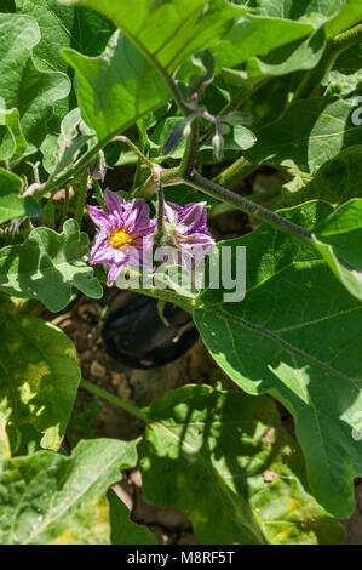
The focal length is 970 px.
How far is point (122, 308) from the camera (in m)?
0.862
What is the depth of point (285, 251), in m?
0.666
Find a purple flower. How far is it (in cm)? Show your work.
Pixel: (121, 233)
Edge pixels: (111, 284), (125, 200)
Size in pixels = sqrt((125 - 111)**2 + (284 - 200)**2) = 85 px
Physical size ~ 5.6 cm
Distance = focal length * physical size / size in pixels = 970 * 5.6 / 85 = 63.9 cm
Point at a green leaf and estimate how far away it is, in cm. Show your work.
Pixel: (229, 468)
Edge pixels: (151, 410), (338, 541)
Size in pixels = sqrt((338 - 151)**2 + (541 - 410)**2) = 228 px
Physical size ~ 17.9 cm
Distance = focal length * physical size / size in pixels = 970 * 17.9 / 228 = 76.2 cm
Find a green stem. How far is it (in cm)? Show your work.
Pixel: (246, 205)
Edge pixels: (188, 177), (311, 238)
Size in pixels = sqrt((311 - 188)**2 + (238 - 177)**2) = 137 px
Physical size ~ 8.1 cm
Distance = focal length * physical size / size in pixels = 970 * 8.1 / 137 = 57.4 cm
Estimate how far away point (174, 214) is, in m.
0.641
